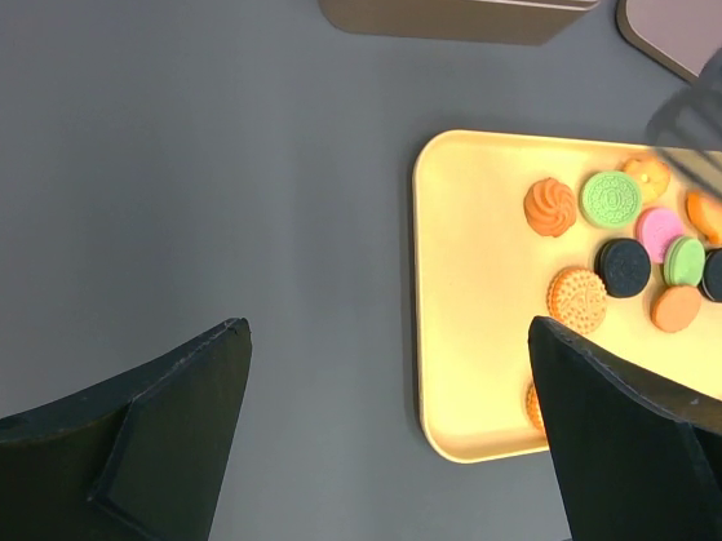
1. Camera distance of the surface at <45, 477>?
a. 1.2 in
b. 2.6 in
b
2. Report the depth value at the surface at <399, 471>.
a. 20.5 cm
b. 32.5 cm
b
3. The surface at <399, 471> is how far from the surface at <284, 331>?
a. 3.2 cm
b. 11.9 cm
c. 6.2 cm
b
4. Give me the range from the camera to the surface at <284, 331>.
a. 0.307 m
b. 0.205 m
a
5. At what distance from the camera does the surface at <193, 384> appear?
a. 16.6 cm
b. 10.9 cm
b
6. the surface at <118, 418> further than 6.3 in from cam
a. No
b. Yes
a
